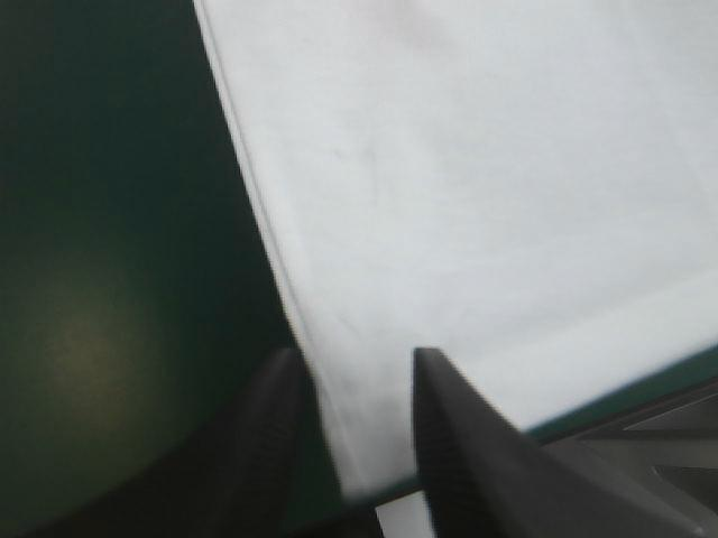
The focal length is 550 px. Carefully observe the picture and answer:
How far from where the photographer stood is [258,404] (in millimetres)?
91

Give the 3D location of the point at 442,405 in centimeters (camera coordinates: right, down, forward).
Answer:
(1.4, 2.7, 9.1)

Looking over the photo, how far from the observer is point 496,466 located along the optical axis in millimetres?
74

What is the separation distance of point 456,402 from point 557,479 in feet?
0.075

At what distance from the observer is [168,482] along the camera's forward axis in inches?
2.74

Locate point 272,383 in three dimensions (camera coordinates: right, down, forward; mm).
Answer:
(-14, 25, 98)

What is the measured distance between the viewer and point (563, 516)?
62 millimetres

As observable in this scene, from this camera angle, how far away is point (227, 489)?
0.068 m

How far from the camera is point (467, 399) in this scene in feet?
0.304

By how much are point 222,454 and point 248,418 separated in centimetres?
1.0

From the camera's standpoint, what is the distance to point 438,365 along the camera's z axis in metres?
0.105

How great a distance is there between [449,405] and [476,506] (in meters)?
0.024

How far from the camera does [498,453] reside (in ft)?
0.252

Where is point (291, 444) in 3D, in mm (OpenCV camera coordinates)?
(-12, 39, 106)

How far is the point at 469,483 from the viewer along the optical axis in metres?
0.071
